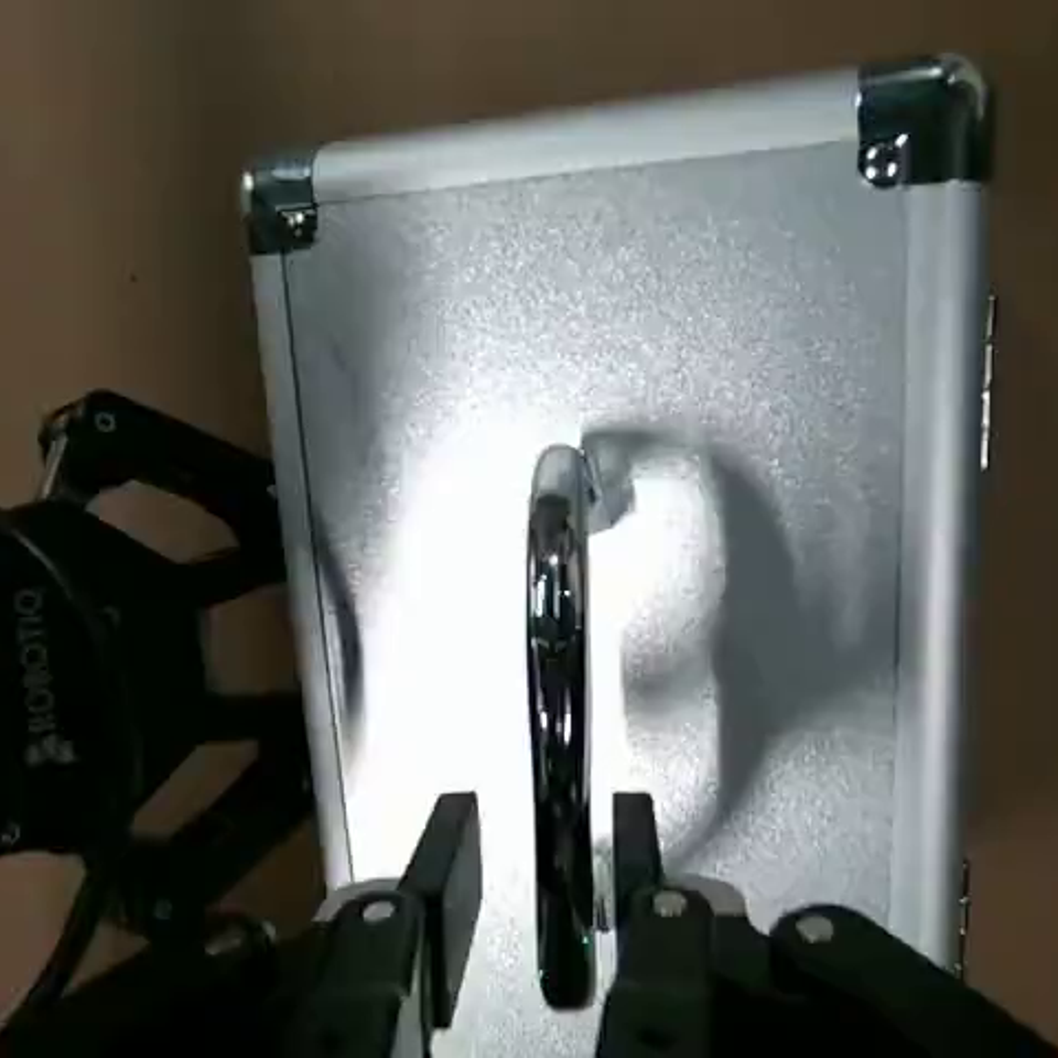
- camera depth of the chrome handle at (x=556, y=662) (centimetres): 13
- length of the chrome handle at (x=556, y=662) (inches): 4
